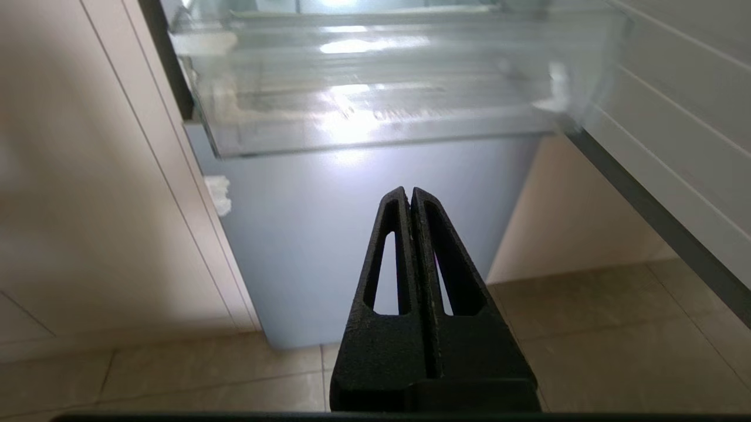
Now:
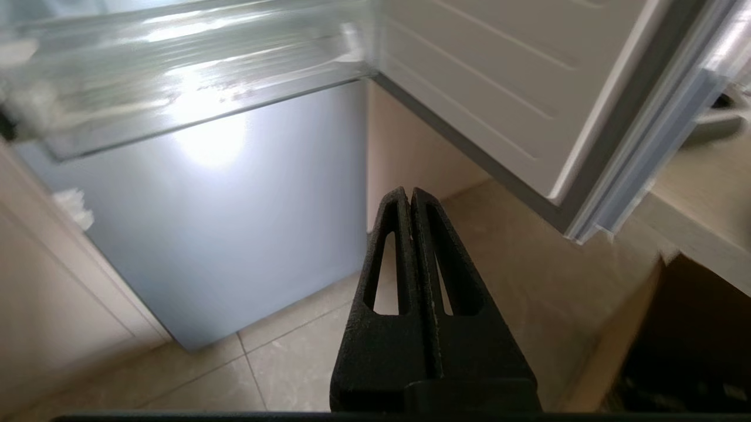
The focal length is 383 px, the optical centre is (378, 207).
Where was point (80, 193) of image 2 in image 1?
[226, 182]
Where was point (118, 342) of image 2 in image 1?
[216, 317]
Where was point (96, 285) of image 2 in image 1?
[214, 262]
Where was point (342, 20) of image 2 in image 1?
[554, 60]
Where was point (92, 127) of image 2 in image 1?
[257, 129]
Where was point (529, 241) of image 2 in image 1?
[678, 355]
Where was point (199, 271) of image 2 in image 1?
[305, 279]
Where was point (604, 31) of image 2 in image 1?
out of view
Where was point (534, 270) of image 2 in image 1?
[678, 394]
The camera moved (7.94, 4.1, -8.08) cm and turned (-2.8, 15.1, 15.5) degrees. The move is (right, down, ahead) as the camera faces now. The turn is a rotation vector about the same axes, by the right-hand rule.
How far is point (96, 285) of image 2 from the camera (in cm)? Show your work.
In image 1: (214, 262)
Lens distortion: small
Corrected for the turn = (214, 262) rotated by (2.8, -15.1, -15.5) degrees = (103, 313)
Parallax in y = 313 − 285 = 28 px
Pixels from centre = 313 − 207 = 106 px
Depth = (focal length × move down − pixels from centre × move ahead) ÷ parallax = (383 × 4.1 − 106 × (-8.08)) ÷ 28 = (1570.3 − (-856.48)) ÷ 28 = 2426.78 ÷ 28 = 86.7 cm
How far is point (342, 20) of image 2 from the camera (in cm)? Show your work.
In image 1: (554, 60)
Lens distortion: small
Corrected for the turn = (554, 60) rotated by (2.8, -15.1, -15.5) degrees = (402, 22)
Parallax in x = 402 − 342 = 60 px
Pixels from centre = 402 − 378 = 24 px
Depth = (focal length × move right − pixels from centre × move ahead) ÷ parallax = (383 × 7.94 − 24 × (-8.08)) ÷ 60 = (3041.02 − (-193.92)) ÷ 60 = 3234.94 ÷ 60 = 53.9 cm
